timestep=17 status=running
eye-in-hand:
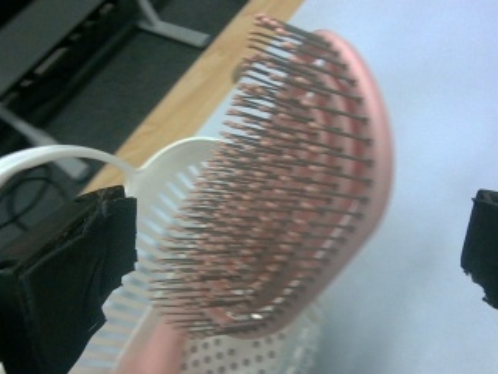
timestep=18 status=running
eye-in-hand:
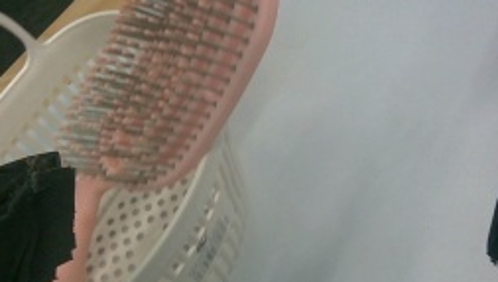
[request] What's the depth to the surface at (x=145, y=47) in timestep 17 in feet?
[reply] Roughly 5.4 ft.
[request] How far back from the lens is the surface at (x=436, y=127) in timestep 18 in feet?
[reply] Roughly 0.8 ft.
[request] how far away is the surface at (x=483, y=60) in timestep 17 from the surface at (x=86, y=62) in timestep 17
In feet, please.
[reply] Roughly 6.2 ft.
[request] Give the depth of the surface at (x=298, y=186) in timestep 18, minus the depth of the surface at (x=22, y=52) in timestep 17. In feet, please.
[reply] -3.6 ft.
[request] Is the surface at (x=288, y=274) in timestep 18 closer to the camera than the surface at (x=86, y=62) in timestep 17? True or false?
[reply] True.
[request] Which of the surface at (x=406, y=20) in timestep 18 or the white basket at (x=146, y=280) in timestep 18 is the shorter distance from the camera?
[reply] The white basket at (x=146, y=280) in timestep 18.
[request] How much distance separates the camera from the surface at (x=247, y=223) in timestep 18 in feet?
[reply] Roughly 0.8 ft.
